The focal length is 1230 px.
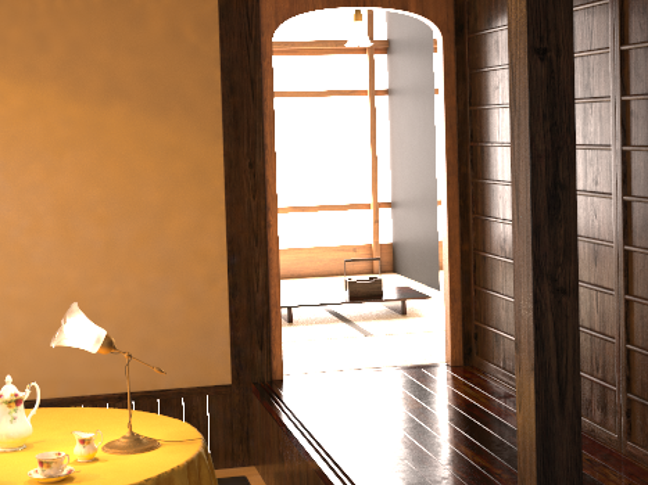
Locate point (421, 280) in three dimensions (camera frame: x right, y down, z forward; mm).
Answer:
(801, 312, 10136)

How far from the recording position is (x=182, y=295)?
632 cm

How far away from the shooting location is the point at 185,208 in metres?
6.29

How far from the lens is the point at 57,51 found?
240 inches

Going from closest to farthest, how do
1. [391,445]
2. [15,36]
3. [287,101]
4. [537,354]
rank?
[537,354] → [391,445] → [15,36] → [287,101]

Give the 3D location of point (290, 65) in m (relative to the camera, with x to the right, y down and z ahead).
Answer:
(-0.41, -2.16, 14.93)

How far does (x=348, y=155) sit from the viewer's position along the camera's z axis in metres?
15.1

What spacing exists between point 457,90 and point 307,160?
852 centimetres

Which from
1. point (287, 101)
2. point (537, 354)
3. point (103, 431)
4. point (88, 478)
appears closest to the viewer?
point (537, 354)

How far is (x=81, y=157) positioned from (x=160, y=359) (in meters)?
1.10

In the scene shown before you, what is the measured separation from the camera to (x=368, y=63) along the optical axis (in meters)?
10.7

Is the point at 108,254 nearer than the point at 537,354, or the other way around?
the point at 537,354

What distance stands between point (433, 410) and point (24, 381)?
6.77 ft

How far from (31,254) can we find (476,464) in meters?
2.59

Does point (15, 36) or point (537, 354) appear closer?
point (537, 354)

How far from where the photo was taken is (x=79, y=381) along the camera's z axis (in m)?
6.25

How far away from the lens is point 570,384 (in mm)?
2599

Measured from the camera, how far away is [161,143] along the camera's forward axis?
6.23 meters

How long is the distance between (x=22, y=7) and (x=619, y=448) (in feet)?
11.5

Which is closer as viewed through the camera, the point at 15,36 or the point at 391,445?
the point at 391,445

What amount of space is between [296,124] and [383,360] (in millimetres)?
8361

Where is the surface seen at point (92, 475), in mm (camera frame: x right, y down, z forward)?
(-721, 726, 3879)

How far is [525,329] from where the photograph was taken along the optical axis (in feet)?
8.58
